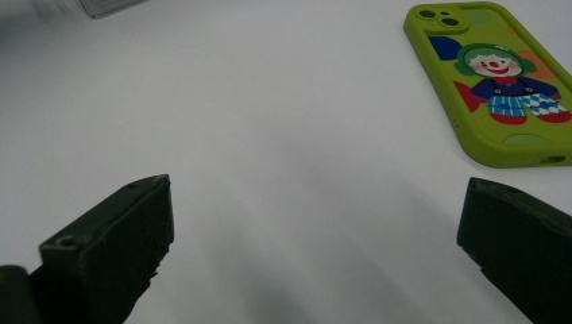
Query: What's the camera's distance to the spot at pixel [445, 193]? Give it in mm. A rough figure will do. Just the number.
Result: 145
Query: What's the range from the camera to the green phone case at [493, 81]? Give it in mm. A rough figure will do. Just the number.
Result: 177
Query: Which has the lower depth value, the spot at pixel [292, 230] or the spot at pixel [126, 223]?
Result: spot at pixel [126, 223]
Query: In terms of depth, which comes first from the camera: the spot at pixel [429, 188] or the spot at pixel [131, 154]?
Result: spot at pixel [429, 188]
